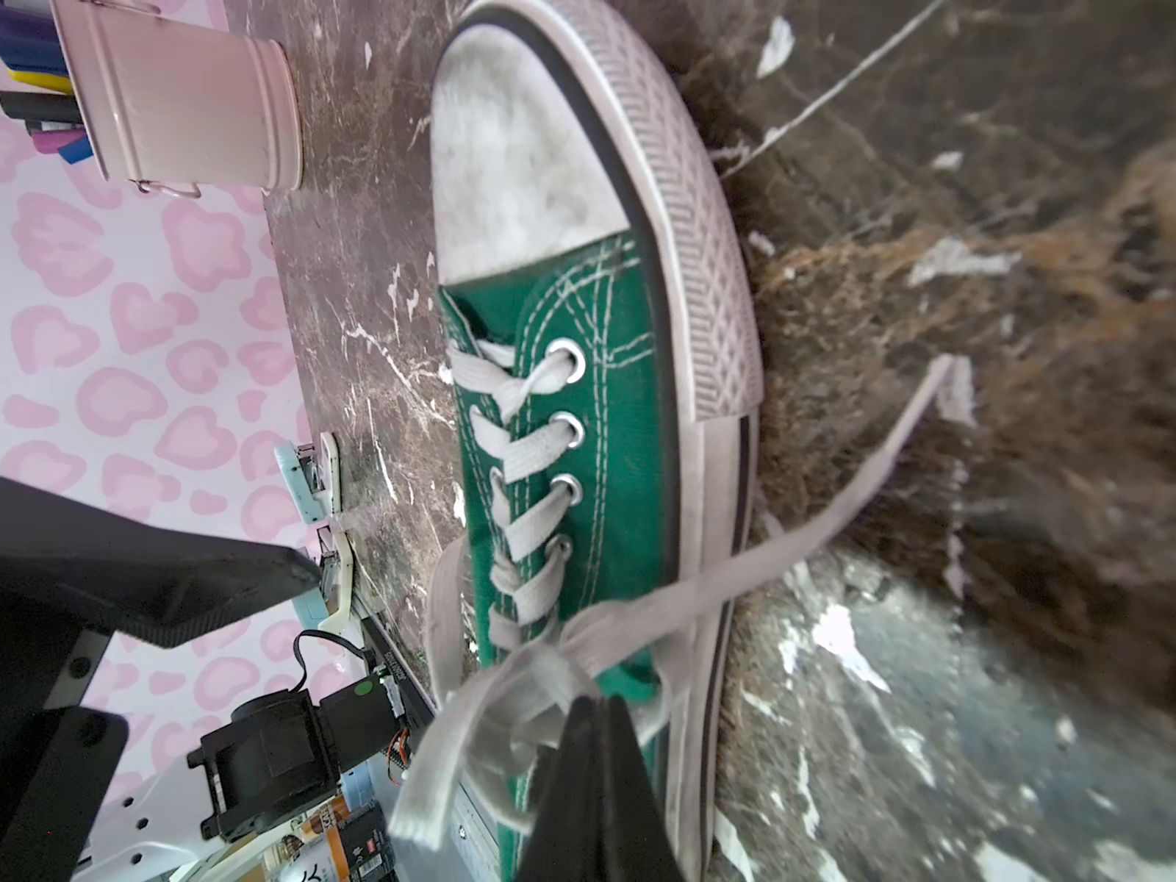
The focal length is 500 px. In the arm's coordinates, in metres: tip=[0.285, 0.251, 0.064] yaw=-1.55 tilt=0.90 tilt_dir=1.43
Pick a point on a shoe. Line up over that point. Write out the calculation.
Shoe: pixel (592, 280)
Going straight down, the gripper lands at: (713, 637)
Offset right in the image ≈ -0.025 m
Offset up in the image ≈ 0.075 m
Image right, in the arm's axes = (cos(yaw), sin(yaw)) = (cos(-1.55), sin(-1.55)) = (0.021, -1.000)
Image up, in the arm's axes = (-sin(yaw), cos(yaw)) = (1.000, 0.021)
Move = offset right × image right + offset up × image up = -0.025 × (0.021, -1.000) + 0.075 × (1.000, 0.021) = (0.074, 0.027) m
New position = tip + move = (0.285, 0.251) + (0.074, 0.027) = (0.359, 0.278) m
Distance to move = √(0.074² + 0.027²) = 0.079 m
Already lined up (within 0.02 m)? 0.079 ≥ 0.02, so no
